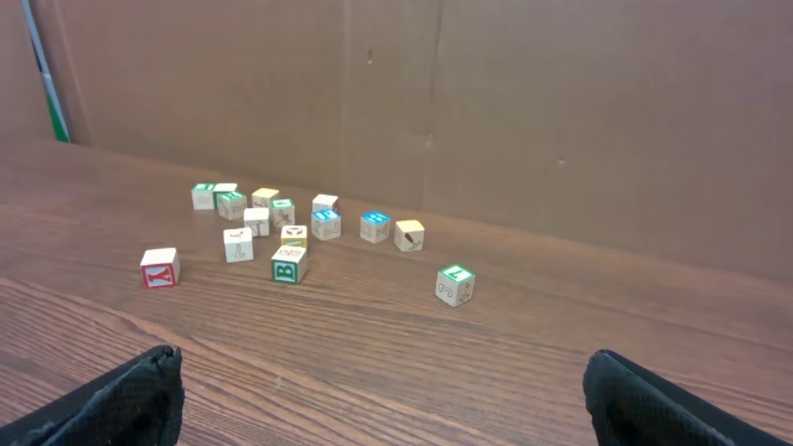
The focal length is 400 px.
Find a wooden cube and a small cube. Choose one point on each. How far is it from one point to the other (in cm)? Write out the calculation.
Wooden cube: at (290, 259), depth ≈ 43.4 cm
Small cube: at (161, 259), depth ≈ 41.6 cm
Difference across the image ≈ 13.0 cm
Depth difference = 43.4 - 41.6 = 1.8 cm
Straight-line distance = √(difference across the image² + depth difference²) = √(13.0² + 1.8²) = 13.1 cm
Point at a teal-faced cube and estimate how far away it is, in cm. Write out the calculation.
Pixel: (376, 222)
Edges: (375, 211), (375, 242)
Size in pixels = 242 - 211 = 31 px
Actual size ≈ 4.2 cm
Depth = focal length · actual size / size in pixels = 400 · 4.2 / 31 = 54.2 cm
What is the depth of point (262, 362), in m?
0.338
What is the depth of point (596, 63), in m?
0.502
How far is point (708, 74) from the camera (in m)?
0.469
